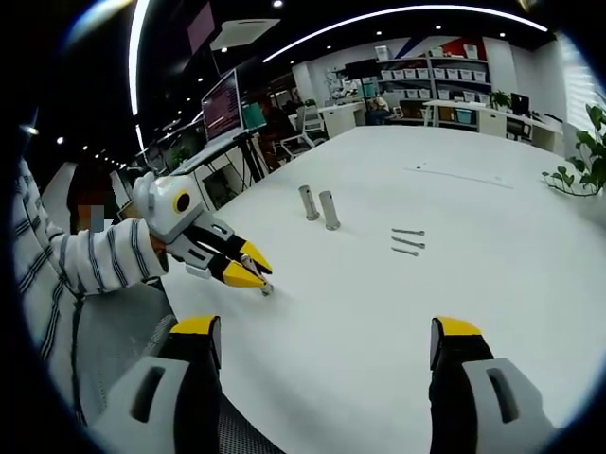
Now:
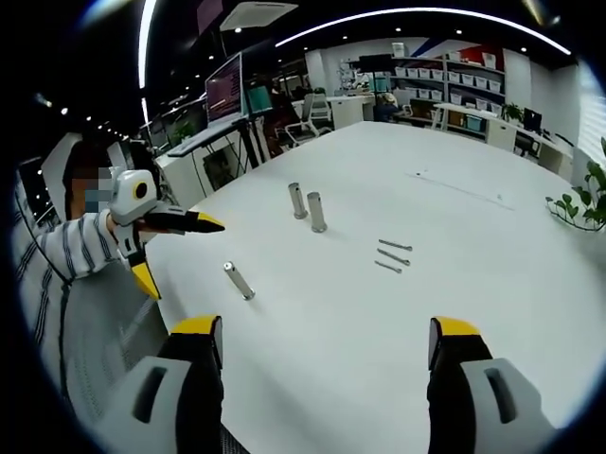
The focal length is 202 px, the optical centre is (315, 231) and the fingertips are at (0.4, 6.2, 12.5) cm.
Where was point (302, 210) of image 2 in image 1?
[314, 212]
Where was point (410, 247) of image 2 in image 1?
[422, 231]
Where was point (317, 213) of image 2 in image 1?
[330, 210]
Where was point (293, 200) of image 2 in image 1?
[304, 202]
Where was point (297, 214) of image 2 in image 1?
[309, 216]
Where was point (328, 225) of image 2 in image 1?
[340, 223]
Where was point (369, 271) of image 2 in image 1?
[386, 258]
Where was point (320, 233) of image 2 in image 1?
[334, 230]
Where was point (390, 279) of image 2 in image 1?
[405, 264]
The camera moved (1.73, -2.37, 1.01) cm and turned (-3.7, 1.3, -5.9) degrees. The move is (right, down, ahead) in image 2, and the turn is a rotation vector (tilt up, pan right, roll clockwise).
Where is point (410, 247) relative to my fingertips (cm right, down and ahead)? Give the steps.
Same point in image 1: (422, 231)
Lens distortion: small
Without the rotation = (422, 231) rotated by (3.7, -1.3, 5.9) degrees = (416, 229)
Shift in y = 229 − 247 = -18 px
Pixels from centre = 229 − 231 = -2 px
Depth = (focal length × move down − pixels from centre × move ahead) ÷ shift = (202 × (-2.37) − (-2) × 1.01) ÷ (-18) = (-478.74 − (-2.02)) ÷ (-18) = -476.72 ÷ (-18) = 26.5 cm
Right of the camera ≈ 13.6 cm
Down from the camera ≈ 2.3 cm
Offset = (right, down, depth) − fingertips = (13.6, 2.3, 26.5) − (0.4, 6.2, 12.5) = (13.2, -3.9, 14.0) cm
Would closing now pinch that exact spot? no
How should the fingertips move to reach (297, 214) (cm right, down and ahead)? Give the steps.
Same point in image 1: (309, 216)
Lens distortion: small
Without the rotation = (309, 216) rotated by (3.7, -1.3, 5.9) degrees = (307, 202)
Shift in y = 202 − 214 = -12 px
Pixels from centre = 202 − 231 = -29 px
Depth = (focal length × move down − pixels from centre × move ahead) ÷ shift = (202 × (-2.37) − (-29) × 1.01) ÷ (-12) = (-478.74 − (-29.29)) ÷ (-12) = -449.45 ÷ (-12) = 37.5 cm
Right of the camera = (x − centre x) × depth ÷ focal length = (297 − 315) × 37.5 ÷ 202 = -3.3 cm
Down from the camera = (y − centre y) × depth ÷ focal length = (214 − 231) × 37.5 ÷ 202 = -3.2 cm
Offset = (right, down, depth) − fingertips = (-3.3, -3.2, 37.5) − (0.4, 6.2, 12.5) = (-3.7, -9.4, 25.0) cm
Would closing now pinch that exact spot? no
